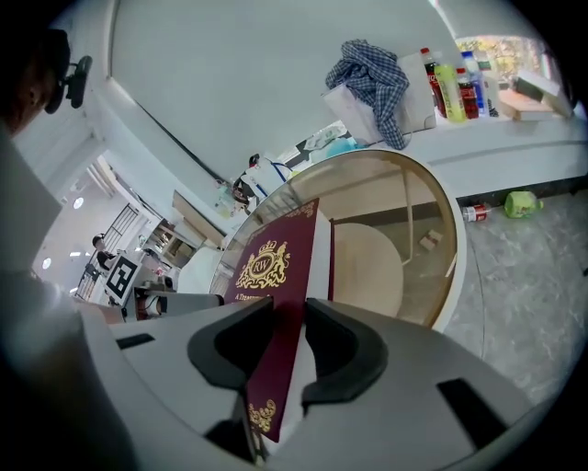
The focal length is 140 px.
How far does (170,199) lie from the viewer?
149.9cm

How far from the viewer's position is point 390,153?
24.1 centimetres

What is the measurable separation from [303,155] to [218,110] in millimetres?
607

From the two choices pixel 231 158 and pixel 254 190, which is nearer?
pixel 254 190

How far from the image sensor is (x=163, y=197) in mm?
1577

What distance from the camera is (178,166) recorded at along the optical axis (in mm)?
1003

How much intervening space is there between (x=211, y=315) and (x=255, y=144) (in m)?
0.949

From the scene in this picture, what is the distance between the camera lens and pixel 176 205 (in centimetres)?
156.5

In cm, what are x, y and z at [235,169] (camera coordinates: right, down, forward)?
(-44.4, -50.5, 103.7)

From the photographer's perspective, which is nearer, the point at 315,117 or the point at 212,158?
the point at 315,117

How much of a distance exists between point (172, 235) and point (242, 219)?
5.860ft

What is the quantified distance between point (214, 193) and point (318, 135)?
108.8cm

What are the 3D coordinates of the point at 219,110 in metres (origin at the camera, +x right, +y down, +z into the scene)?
(-0.434, -0.738, 0.634)

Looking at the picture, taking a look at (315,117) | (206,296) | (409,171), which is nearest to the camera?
(206,296)

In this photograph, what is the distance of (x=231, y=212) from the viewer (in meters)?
1.181

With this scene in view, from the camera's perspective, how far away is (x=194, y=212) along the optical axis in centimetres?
144.9

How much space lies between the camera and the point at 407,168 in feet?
0.703

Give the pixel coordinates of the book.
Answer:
[271, 261]
